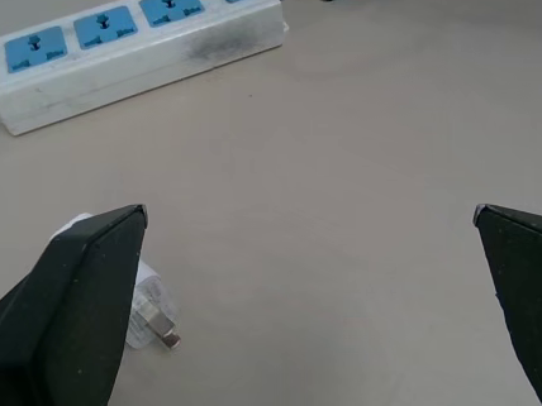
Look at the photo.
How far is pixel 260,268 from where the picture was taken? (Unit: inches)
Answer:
Looks like 8.7in.
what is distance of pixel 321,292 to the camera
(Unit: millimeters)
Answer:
Maybe 211mm.
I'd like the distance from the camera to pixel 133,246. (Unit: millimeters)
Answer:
It's roughly 95mm from the lens.
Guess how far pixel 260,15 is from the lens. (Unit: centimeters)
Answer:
Looks like 29.0cm.
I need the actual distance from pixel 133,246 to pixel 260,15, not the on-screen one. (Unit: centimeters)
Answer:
Somewhere around 23.0cm.
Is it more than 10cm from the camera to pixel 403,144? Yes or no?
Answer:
Yes
